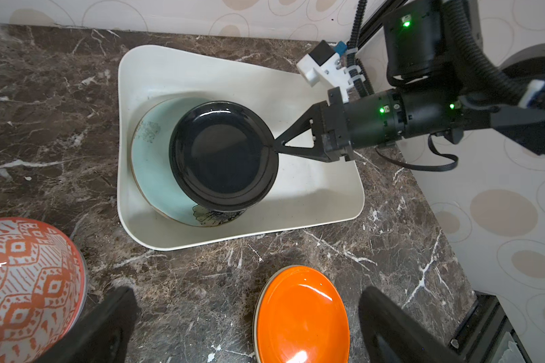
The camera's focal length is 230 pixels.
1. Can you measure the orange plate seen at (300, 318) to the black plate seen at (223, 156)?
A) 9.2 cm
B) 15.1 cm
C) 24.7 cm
C)
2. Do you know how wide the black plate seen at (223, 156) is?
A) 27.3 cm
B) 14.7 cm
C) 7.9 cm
B)
